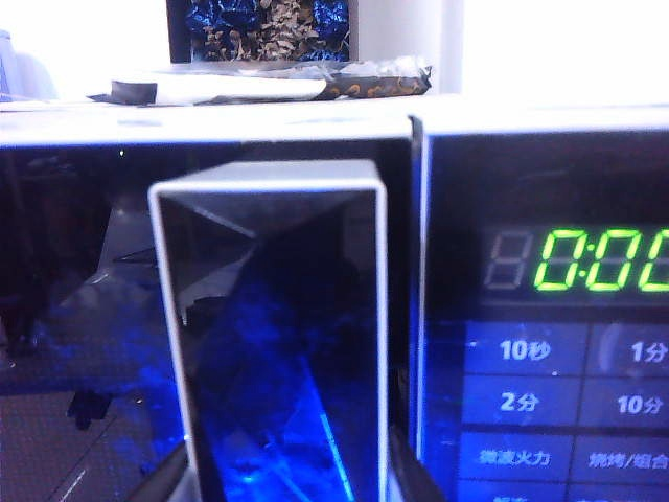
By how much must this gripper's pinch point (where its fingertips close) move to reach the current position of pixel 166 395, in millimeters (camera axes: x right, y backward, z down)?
(-35, -26, 0)

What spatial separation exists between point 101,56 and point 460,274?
0.738m

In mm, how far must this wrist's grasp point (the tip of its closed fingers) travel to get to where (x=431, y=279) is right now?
44

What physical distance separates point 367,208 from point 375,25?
0.649 meters

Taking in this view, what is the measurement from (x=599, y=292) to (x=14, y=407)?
0.487 feet

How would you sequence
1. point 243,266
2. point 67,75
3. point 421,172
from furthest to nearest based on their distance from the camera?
point 67,75, point 421,172, point 243,266

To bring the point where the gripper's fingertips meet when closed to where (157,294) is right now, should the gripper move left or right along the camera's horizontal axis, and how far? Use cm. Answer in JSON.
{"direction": "left", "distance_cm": 3.6}

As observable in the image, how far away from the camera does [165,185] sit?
2.80 inches

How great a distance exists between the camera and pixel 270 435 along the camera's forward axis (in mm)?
81

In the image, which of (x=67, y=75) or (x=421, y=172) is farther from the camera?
(x=67, y=75)

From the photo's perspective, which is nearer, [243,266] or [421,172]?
[243,266]

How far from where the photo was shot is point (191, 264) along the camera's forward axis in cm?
7.4

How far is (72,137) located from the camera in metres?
0.105

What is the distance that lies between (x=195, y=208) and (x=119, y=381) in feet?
0.242

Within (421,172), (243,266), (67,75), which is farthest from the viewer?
(67,75)

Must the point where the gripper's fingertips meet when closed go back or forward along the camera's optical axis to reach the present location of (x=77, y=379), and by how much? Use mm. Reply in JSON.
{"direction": "forward", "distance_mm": 27}

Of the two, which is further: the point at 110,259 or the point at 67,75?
the point at 67,75

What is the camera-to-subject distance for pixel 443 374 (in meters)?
0.114

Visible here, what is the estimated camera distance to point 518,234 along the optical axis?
0.105 meters

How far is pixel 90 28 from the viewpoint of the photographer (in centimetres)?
67.1

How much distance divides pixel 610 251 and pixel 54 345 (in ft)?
0.439

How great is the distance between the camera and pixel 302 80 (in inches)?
10.23

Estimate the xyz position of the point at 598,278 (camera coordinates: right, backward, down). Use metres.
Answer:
(0.057, -0.106, 0.007)

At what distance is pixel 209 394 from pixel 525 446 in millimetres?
82

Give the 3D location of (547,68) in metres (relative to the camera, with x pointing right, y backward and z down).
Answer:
(0.207, -0.478, -0.181)

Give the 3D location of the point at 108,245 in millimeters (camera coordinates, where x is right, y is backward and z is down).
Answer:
(-54, -111, -1)

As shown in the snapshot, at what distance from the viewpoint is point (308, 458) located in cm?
8.3
